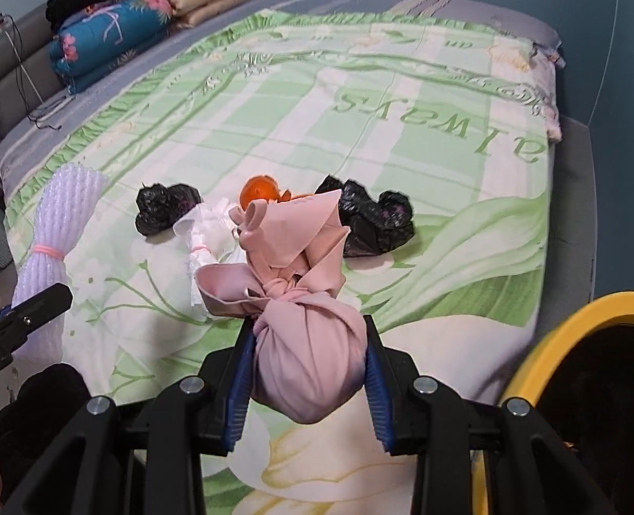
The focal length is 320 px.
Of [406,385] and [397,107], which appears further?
[397,107]

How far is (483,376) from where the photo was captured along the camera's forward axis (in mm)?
224

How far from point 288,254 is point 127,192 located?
0.473 meters

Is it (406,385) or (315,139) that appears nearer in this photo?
(406,385)

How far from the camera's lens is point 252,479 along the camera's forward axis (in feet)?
0.666

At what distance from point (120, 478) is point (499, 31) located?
1.031 m

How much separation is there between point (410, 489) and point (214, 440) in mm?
207

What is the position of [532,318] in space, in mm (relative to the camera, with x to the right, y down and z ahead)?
(202, 60, 248)

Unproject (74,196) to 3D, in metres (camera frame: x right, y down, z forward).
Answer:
(-0.172, -0.041, 0.177)

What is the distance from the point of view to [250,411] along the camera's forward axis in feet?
0.775

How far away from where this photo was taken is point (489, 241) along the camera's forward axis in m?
0.300

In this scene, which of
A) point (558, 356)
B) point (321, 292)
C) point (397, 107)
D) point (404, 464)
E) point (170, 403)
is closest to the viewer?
point (170, 403)

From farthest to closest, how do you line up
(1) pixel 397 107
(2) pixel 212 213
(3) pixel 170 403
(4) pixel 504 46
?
(4) pixel 504 46, (1) pixel 397 107, (2) pixel 212 213, (3) pixel 170 403

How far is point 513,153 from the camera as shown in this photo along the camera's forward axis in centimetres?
36.7

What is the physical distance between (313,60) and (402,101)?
0.283m

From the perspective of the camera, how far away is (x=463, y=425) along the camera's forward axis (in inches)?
2.41

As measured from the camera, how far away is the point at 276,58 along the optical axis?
0.660 m

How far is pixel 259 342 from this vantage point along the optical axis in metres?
0.103

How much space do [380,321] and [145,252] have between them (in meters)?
0.294

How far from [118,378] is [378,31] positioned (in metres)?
0.900

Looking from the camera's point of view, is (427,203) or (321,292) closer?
(321,292)

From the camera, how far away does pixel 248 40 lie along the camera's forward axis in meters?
0.823

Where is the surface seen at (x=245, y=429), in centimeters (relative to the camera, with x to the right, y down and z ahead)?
(-5.6, 13.9, 22.7)
